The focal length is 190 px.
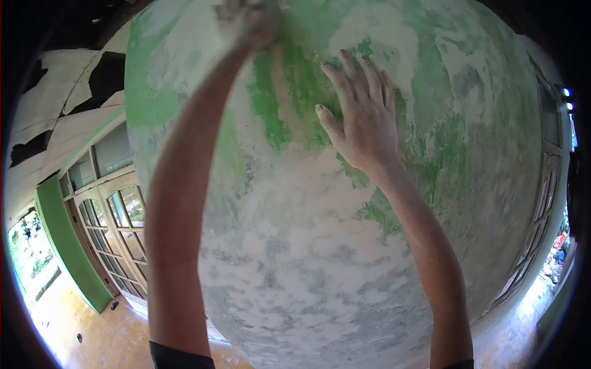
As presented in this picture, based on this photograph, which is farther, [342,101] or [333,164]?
[333,164]

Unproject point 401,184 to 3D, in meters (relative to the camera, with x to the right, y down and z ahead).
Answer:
(0.140, -0.012, 0.217)

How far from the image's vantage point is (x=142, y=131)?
0.268 metres

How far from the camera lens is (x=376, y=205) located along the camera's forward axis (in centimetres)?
29.5

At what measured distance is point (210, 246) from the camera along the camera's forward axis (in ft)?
1.132

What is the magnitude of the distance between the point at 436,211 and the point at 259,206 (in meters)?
0.336

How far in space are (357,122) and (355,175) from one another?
87 mm

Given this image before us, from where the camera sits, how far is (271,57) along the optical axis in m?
0.222

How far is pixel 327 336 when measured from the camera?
450 millimetres

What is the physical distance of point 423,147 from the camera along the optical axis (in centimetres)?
25.3

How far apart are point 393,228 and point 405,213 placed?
105mm

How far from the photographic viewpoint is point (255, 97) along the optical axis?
0.245 m

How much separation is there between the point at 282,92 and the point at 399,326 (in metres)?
0.711

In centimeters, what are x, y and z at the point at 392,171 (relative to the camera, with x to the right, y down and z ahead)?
(12.8, -2.9, 22.2)

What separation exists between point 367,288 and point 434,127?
1.163ft

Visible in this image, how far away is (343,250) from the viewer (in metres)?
0.328

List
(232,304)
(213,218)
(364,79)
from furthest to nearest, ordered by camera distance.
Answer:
(232,304) > (213,218) > (364,79)

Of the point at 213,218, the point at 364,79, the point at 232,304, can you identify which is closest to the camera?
the point at 364,79

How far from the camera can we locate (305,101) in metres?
0.245

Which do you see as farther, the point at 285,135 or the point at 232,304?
the point at 232,304

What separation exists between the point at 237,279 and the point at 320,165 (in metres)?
0.300

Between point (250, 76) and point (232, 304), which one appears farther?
point (232, 304)

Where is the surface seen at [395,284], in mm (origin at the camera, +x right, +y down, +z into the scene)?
(237, 213, 358)
